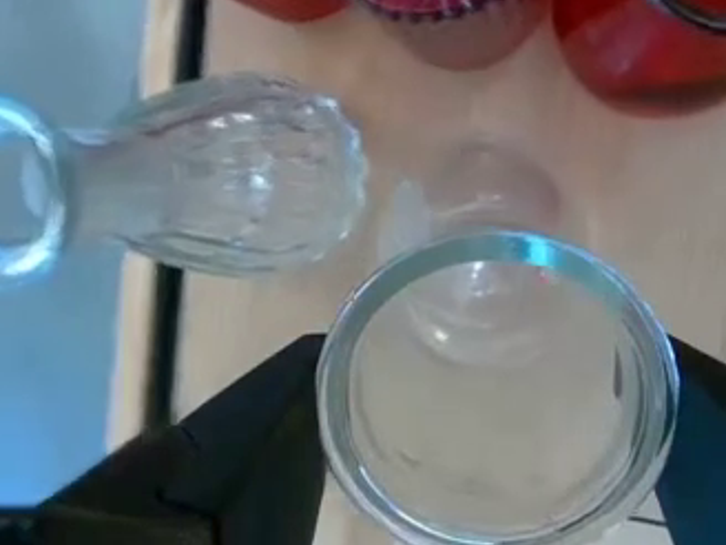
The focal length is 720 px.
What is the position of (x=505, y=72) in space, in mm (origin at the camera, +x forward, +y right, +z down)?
(238, 49, -68)

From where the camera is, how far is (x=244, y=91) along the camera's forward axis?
7.90 inches

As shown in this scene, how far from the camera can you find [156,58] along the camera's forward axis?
0.304m

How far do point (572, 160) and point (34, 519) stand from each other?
223 mm

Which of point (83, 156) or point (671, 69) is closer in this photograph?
point (83, 156)

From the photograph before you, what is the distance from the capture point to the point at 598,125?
0.233 m

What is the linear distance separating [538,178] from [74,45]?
1.245 metres

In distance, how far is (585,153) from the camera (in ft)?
0.772

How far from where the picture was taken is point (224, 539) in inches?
2.46

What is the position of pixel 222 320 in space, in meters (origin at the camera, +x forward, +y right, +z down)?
(0.277, -0.052, 0.018)

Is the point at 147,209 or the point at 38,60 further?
the point at 38,60

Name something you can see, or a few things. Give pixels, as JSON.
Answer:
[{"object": "clear vase", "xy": [490, 393]}]

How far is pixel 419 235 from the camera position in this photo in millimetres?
253

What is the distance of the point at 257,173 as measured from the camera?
0.635 ft

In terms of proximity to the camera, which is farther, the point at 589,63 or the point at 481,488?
the point at 589,63

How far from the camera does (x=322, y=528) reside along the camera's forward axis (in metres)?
0.331

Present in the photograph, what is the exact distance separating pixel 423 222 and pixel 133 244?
0.115 m

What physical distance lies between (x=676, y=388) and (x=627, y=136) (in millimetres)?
162
